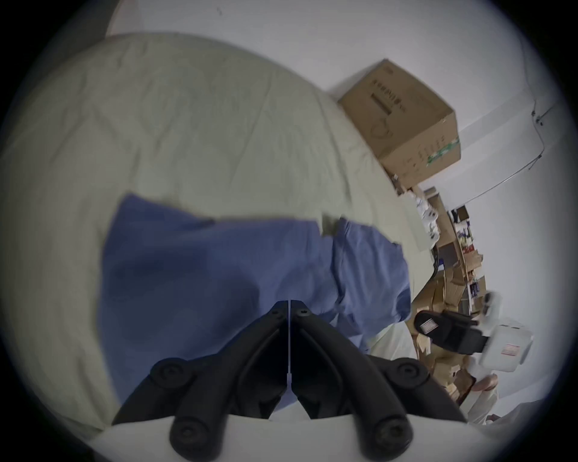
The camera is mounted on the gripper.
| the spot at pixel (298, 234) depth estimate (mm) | 194 |
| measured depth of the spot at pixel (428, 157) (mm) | 676 |
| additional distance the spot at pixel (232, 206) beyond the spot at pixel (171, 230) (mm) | 47 |
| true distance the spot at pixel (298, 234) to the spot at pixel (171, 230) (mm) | 131 |
